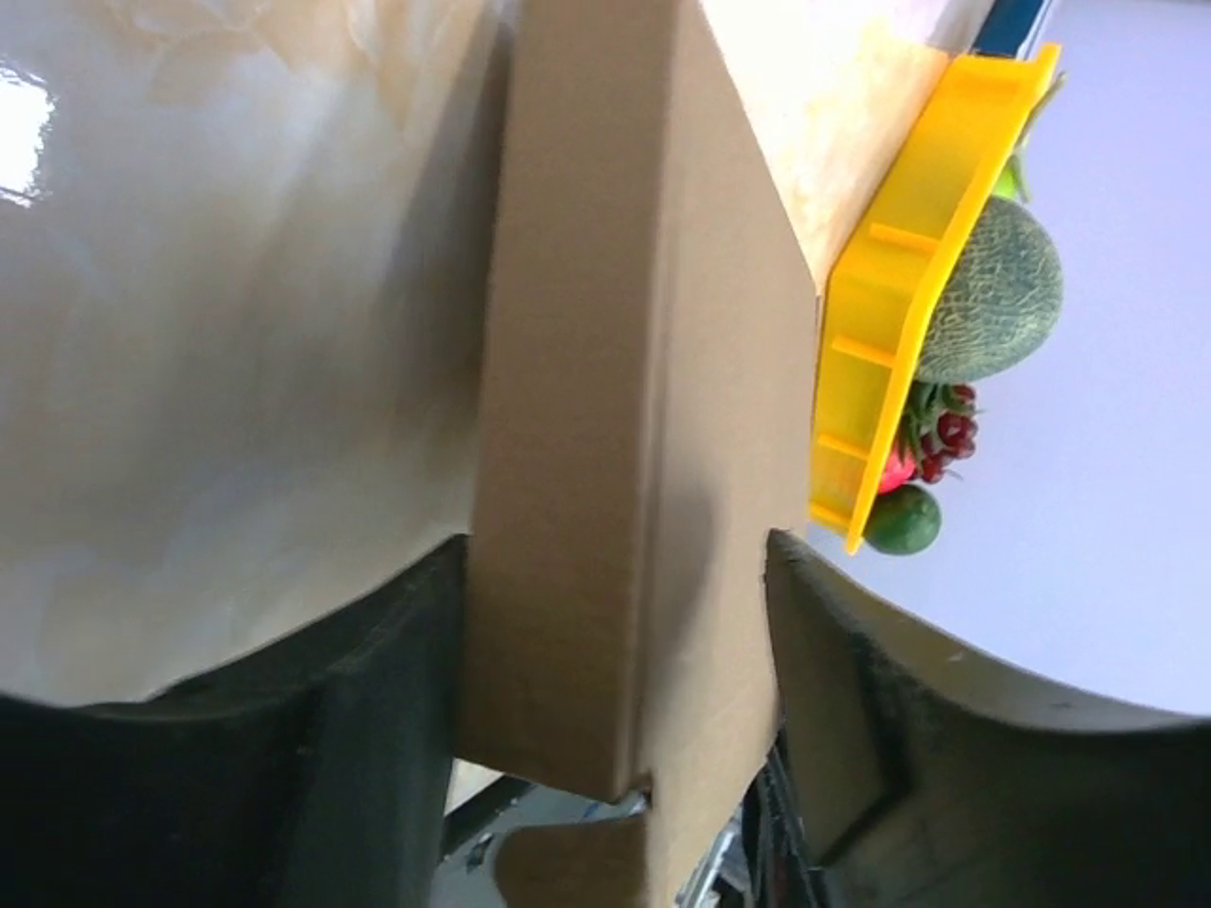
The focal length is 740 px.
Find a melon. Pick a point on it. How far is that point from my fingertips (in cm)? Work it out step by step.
Where the fingertips would meet: at (619, 550), depth ≈ 14.9 cm
Melon: at (998, 307), depth ≈ 42.1 cm
Ahead = object depth - fingertip depth = 42.1 - 14.9 = 27.2 cm
Right of the fingertips ≈ 21.8 cm
Down from the fingertips ≈ -10.4 cm
Straight-line distance = sqrt(ahead^2 + right^2 + down^2) = sqrt(27.2^2 + 21.8^2 + (-10.4)^2) = 36.4 cm
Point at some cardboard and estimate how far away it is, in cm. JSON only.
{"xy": [649, 369], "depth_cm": 11.4}
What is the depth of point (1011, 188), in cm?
51.6
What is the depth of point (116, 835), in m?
0.05
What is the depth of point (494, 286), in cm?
12.1
